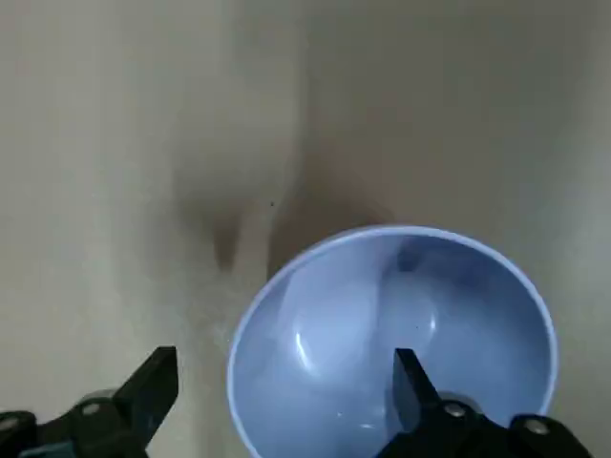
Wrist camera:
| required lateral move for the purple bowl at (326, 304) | Right. |
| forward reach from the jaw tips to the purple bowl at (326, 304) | 34 millimetres. |
